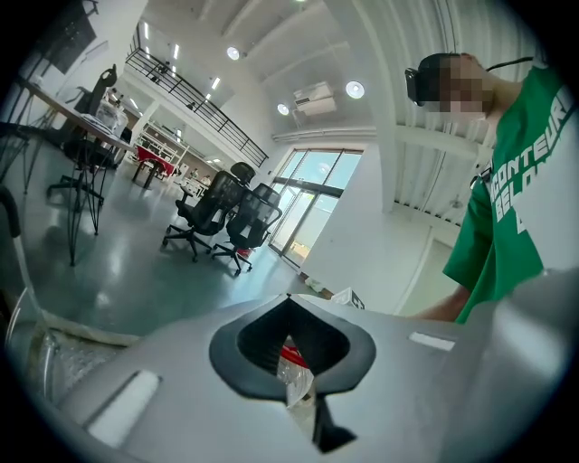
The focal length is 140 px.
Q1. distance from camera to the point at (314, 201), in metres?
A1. approximately 4.38 meters

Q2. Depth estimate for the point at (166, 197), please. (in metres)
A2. approximately 2.51 meters

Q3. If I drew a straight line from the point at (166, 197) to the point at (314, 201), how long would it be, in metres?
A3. approximately 4.15 meters

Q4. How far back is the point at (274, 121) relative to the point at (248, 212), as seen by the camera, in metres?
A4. approximately 4.10 meters

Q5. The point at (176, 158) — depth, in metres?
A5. approximately 4.55 meters

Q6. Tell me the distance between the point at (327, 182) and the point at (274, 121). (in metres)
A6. approximately 4.44 meters

